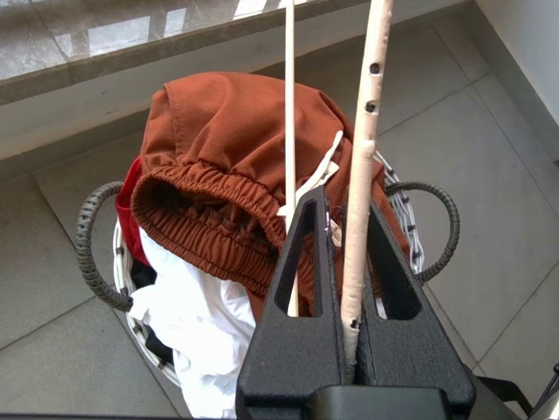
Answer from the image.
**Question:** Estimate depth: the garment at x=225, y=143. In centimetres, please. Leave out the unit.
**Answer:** 34.0

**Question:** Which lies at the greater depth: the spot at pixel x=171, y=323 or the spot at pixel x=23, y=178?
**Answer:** spot at pixel x=23, y=178

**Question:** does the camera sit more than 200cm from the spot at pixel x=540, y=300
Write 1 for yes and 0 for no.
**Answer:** 0

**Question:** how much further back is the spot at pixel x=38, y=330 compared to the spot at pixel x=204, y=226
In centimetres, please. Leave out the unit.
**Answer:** 30.7

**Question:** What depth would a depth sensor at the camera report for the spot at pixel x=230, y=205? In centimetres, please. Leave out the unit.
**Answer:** 34.4

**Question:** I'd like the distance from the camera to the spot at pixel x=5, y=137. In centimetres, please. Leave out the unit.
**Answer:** 59.1

